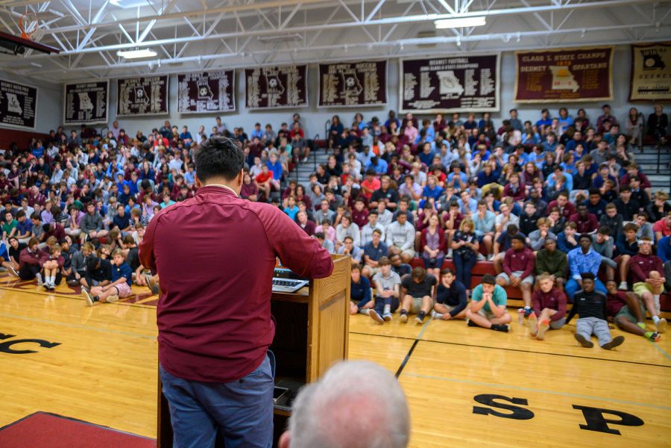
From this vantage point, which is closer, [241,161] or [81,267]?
[241,161]

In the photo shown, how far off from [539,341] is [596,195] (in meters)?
3.97

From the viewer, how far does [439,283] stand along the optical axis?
7.57m

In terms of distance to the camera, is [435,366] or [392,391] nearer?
[392,391]

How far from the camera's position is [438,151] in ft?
42.0

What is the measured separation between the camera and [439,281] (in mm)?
8023

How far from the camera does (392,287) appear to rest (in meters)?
7.48

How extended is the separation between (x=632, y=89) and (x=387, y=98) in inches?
258

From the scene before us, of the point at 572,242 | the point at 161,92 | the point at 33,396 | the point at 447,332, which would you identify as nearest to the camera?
the point at 33,396

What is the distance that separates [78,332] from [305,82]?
1184 cm

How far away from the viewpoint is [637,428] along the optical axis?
11.8 feet

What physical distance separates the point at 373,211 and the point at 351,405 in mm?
8861

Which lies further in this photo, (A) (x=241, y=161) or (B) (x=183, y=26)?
(B) (x=183, y=26)

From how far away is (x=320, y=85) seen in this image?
15.7 metres

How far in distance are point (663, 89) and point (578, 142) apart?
3044 millimetres

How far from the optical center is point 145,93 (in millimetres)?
18281

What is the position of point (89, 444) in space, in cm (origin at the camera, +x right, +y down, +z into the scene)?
(-150, 134, 300)

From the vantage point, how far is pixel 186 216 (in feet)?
5.77

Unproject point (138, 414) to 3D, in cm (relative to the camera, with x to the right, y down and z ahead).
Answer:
(-144, 139, 362)

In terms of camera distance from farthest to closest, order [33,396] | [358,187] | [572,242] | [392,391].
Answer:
1. [358,187]
2. [572,242]
3. [33,396]
4. [392,391]

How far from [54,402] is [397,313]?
4.72m

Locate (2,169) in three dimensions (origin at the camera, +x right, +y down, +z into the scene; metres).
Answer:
(-10.50, -1.70, 15.59)

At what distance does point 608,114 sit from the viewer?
1260 cm
